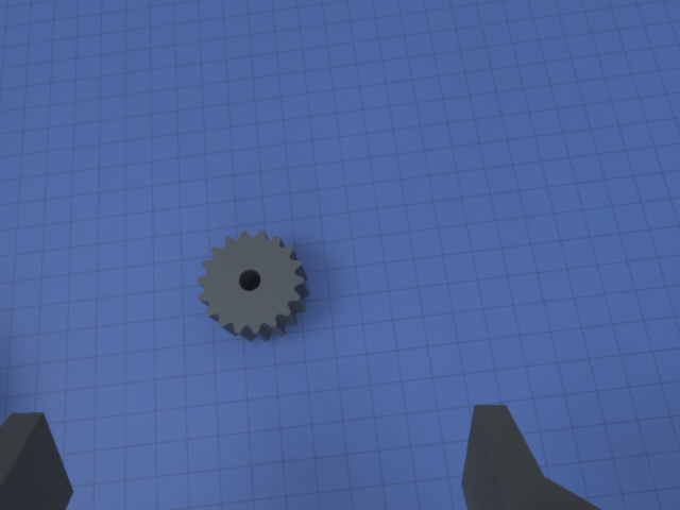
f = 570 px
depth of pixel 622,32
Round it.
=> About 19 cm from the camera.
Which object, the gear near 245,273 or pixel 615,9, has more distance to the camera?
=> pixel 615,9
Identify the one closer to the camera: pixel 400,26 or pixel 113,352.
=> Pixel 113,352 is closest.
